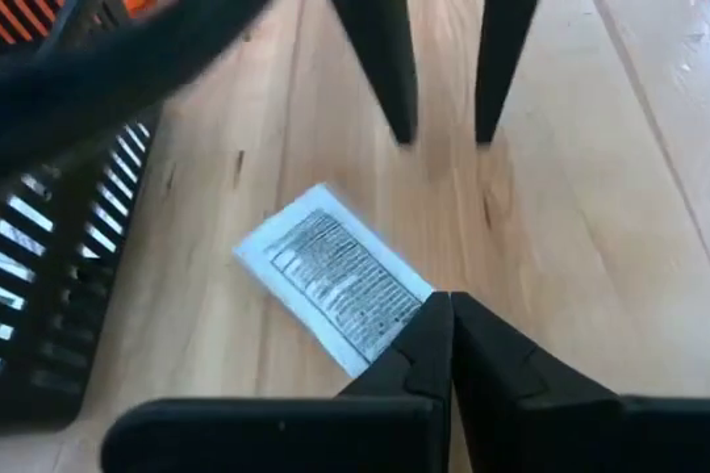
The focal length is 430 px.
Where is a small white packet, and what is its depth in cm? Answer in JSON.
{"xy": [345, 283], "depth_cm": 11.8}
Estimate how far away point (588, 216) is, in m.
0.118
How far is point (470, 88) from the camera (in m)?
0.148
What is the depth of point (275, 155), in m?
0.149
